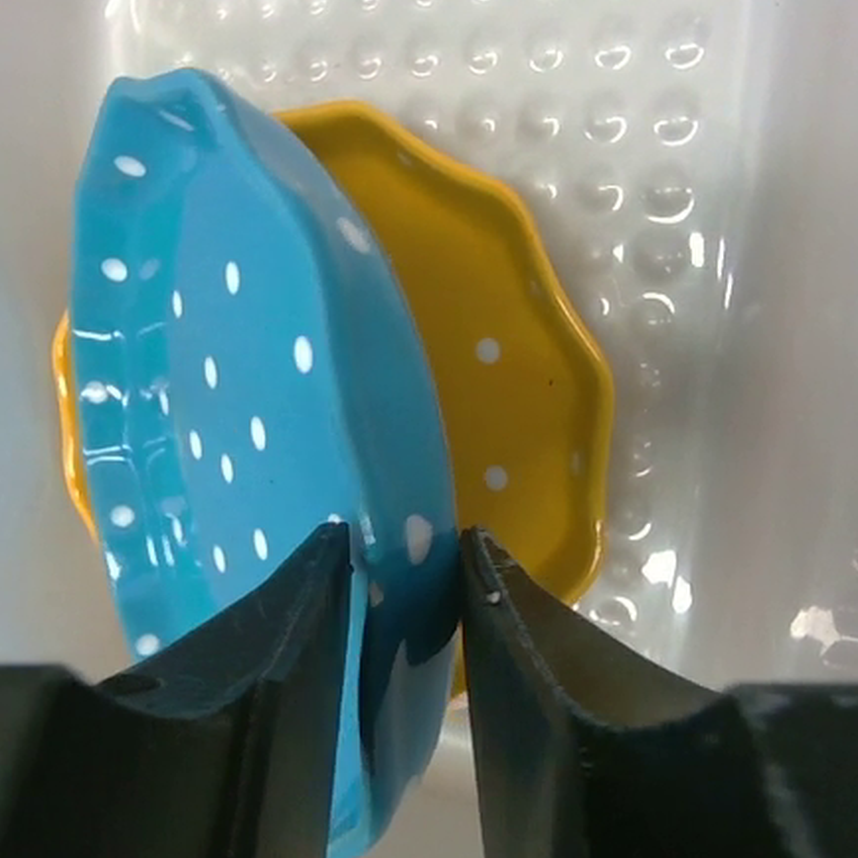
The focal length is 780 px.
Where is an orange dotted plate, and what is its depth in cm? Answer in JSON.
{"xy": [540, 384], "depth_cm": 21.6}
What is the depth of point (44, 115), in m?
0.245
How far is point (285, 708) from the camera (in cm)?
7.2
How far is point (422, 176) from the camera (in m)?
0.212
